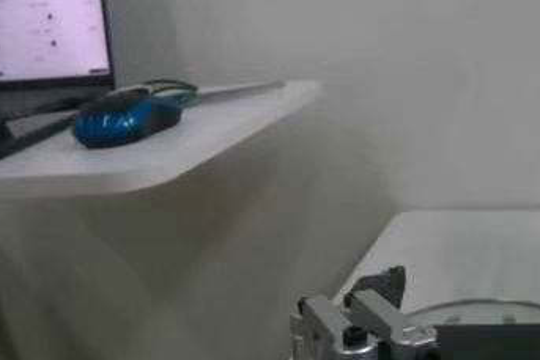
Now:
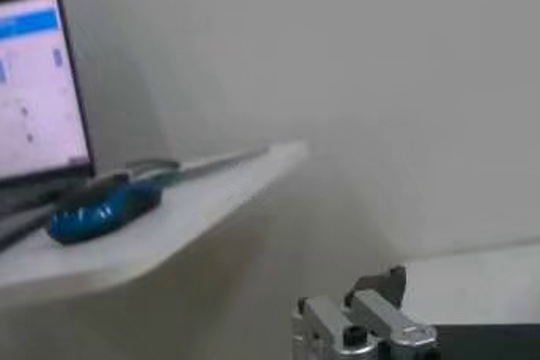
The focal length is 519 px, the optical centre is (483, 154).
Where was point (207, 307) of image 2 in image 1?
[208, 230]
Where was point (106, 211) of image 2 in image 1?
[129, 121]
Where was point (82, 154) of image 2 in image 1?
[103, 67]
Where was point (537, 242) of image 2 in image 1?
[535, 208]
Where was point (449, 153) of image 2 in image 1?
[460, 110]
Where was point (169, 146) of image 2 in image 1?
[187, 71]
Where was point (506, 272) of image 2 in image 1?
[501, 232]
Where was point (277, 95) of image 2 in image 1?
[298, 32]
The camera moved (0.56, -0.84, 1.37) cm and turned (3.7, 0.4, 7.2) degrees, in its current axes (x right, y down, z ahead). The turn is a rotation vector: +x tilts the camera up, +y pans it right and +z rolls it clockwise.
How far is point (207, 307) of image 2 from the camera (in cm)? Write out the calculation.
Same point in image 1: (208, 230)
Lens distortion: small
Without the rotation = (208, 230) rotated by (-3.7, -0.4, -7.2) degrees = (214, 300)
Disparity in x = 214 − 207 = 7 px, too small to triangulate
Depth ≈ 81.8 cm
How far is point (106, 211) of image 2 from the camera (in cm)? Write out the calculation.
Same point in image 1: (129, 121)
Lens distortion: too large to triangulate
Depth ≈ 39.8 cm
